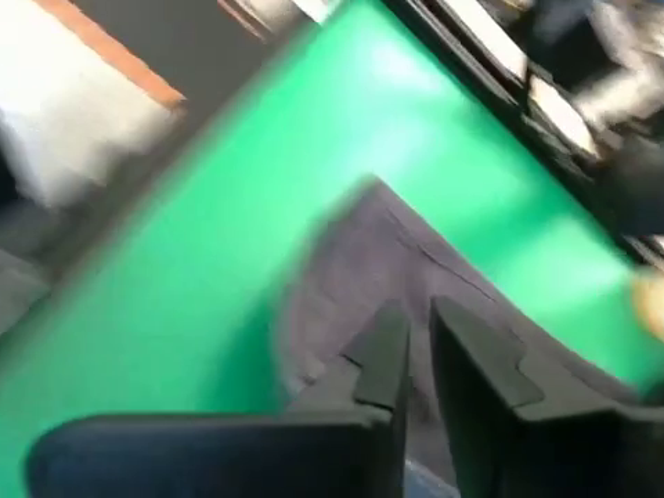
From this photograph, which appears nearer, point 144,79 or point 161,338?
point 161,338

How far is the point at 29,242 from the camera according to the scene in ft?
0.646

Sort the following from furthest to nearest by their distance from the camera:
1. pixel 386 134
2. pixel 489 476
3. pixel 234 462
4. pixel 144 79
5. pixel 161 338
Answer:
pixel 386 134, pixel 144 79, pixel 161 338, pixel 489 476, pixel 234 462

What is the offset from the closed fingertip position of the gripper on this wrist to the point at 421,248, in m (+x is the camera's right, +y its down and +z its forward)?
(0.042, -0.019, 0.196)

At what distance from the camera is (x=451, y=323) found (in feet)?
0.287

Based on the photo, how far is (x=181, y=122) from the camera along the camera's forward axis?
0.260 metres

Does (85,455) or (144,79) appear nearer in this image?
(85,455)

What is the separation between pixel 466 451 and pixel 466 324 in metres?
0.023

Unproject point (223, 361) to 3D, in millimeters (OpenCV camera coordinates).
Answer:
(-52, 54, 221)

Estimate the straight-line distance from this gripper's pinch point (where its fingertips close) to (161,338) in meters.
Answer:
0.143

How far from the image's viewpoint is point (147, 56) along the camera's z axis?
0.870 feet

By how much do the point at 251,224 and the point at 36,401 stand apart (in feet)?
0.414

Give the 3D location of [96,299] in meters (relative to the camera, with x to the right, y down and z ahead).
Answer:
(-0.102, 0.022, 0.203)

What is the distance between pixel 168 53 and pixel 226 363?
0.184 metres

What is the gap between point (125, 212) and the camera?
8.81 inches

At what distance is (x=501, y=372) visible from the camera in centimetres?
6.6

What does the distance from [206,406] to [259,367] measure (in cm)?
3.1

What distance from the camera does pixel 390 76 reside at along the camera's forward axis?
39.3 cm

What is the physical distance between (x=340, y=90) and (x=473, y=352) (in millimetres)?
309

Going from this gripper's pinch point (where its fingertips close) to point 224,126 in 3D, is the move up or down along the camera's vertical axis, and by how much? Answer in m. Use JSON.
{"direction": "up", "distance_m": 0.092}

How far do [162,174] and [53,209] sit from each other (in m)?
0.053

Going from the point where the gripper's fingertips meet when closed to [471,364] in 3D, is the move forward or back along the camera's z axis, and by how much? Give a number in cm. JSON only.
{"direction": "back", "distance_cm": 3.3}

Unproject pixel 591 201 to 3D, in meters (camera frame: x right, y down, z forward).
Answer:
(0.307, -0.057, 0.508)

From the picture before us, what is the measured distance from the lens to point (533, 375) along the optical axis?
0.065m

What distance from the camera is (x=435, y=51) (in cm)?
44.5

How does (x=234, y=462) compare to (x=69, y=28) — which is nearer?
(x=234, y=462)

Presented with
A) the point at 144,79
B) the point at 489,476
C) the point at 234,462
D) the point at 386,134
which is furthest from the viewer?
the point at 386,134
